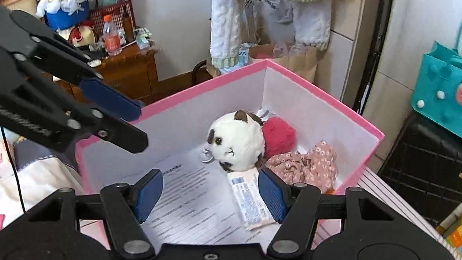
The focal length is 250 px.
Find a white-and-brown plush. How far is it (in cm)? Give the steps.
Pixel: (235, 140)
Edge pixels: (233, 112), (238, 171)
Size in pixels = √((238 - 233)² + (171 - 112)²) = 59 px
Real size ≈ 7.3 cm
Depth = focal length · real size / size in pixels = 250 · 7.3 / 59 = 30.9 cm
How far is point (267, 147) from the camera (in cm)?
34.2
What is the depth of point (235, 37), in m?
0.917
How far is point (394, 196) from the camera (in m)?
0.284
